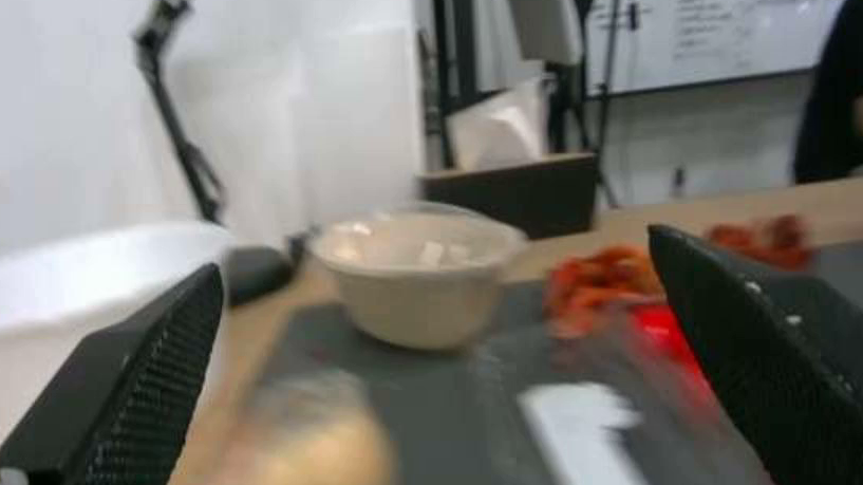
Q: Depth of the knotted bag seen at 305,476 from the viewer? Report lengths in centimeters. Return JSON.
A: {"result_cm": 21.2}
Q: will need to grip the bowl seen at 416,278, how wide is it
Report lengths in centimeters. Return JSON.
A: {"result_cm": 13.2}
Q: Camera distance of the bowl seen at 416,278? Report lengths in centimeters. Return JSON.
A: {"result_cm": 39.1}
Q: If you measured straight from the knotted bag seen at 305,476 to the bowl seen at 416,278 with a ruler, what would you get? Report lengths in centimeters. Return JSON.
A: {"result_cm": 19.3}
